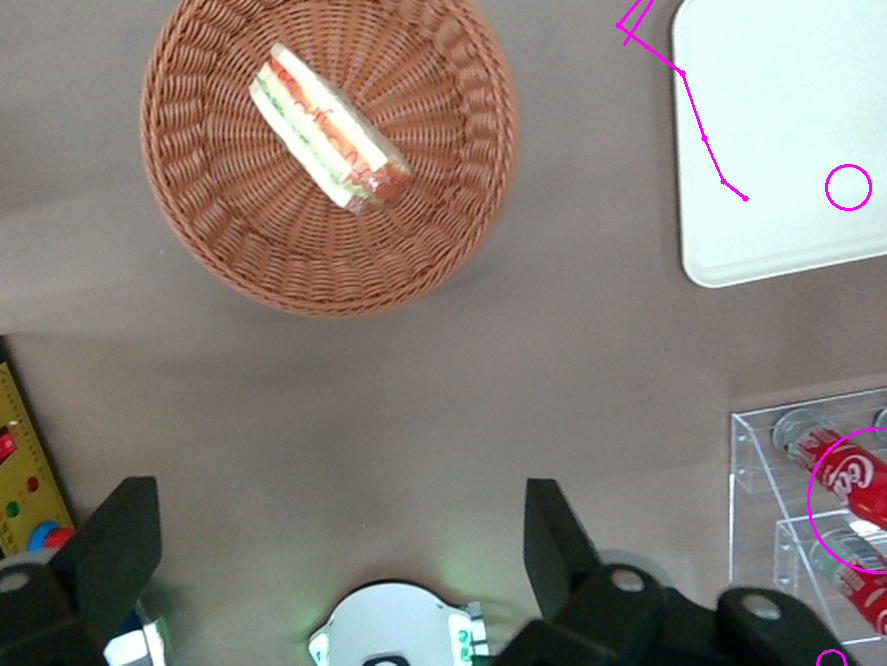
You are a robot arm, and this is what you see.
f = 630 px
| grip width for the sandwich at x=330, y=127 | 5.4cm |
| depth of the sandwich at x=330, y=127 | 43.7cm |
